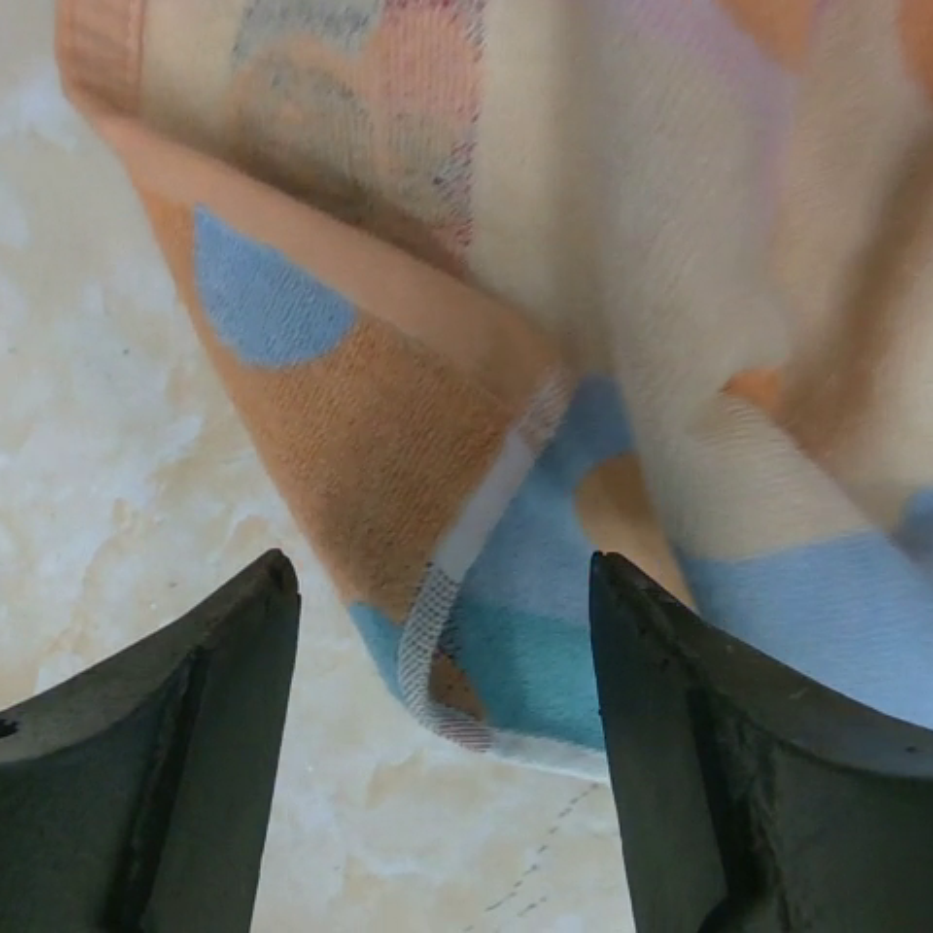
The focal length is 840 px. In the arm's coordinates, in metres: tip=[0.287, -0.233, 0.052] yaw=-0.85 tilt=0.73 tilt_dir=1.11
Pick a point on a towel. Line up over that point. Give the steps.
Towel: pixel (739, 290)
Where the gripper would land: (442, 575)
Offset right in the picture ≈ 0.046 m
Offset up in the picture ≈ 0.050 m
Picture right, in the arm's axes = (cos(yaw), sin(yaw)) = (cos(-0.85), sin(-0.85)) = (0.660, -0.751)
Picture up, in the arm's axes = (-sin(yaw), cos(yaw)) = (0.751, 0.660)
Move = offset right * picture right + offset up * picture up = 0.046 * (0.660, -0.751) + 0.050 * (0.751, 0.660) = (0.068, -0.002) m
Goal = tip + move = (0.287, -0.233) + (0.068, -0.002) = (0.355, -0.235) m
Length of the move = sqrt(0.068^2 + (-0.002)^2) = 0.068 m
Lined up to begin with (within 0.02 m)? 0.068 >= 0.02, so no
